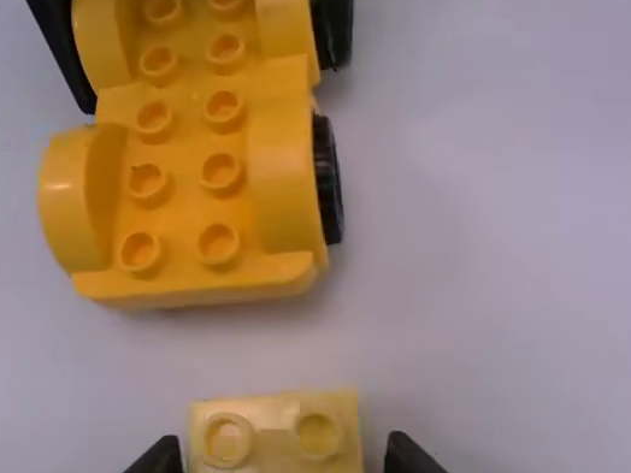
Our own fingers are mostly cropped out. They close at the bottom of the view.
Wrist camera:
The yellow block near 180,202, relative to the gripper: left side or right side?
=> Left
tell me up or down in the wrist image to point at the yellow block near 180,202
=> Up
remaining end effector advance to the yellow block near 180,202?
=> 2.9 cm
